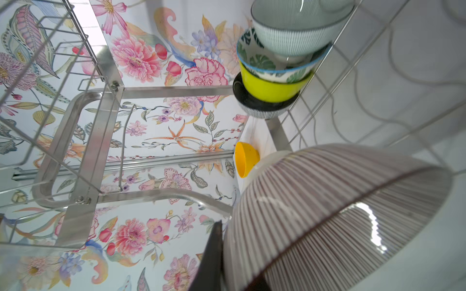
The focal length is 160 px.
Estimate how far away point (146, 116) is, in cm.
58.4
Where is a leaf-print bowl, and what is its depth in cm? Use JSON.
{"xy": [261, 62], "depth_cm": 27.4}
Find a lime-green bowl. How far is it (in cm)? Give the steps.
Location: (272, 92)
Edges: (242, 80), (301, 88)
Apparent size = sqrt((301 - 242)^2 + (88 - 80)^2) = 60 px
True size: about 8.6 cm
Depth = focal length * true size / apparent size = 160 * 8.6 / 60 = 22.9 cm
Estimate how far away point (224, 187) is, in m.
0.831
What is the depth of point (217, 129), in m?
0.717
